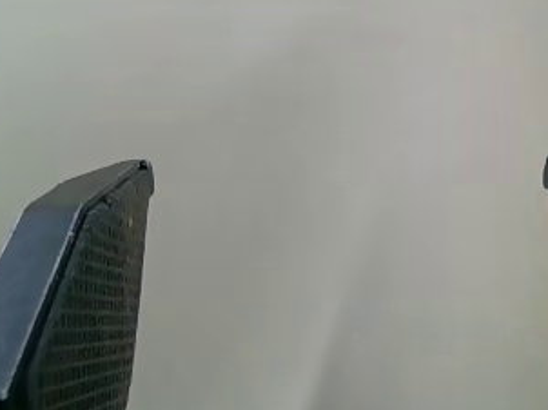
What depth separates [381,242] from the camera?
0.643 feet

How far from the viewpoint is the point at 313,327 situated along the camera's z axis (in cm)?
17.9

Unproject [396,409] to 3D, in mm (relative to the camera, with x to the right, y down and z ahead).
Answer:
(29, 47, 170)

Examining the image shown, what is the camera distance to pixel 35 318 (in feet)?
0.21

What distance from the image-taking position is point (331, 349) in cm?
17.7

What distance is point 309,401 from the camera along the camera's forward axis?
16.8cm

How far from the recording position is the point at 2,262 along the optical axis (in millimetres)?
70

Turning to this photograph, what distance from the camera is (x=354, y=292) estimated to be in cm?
18.6

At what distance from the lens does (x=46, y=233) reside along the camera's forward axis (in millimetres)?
73

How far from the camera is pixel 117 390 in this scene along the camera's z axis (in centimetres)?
8.2
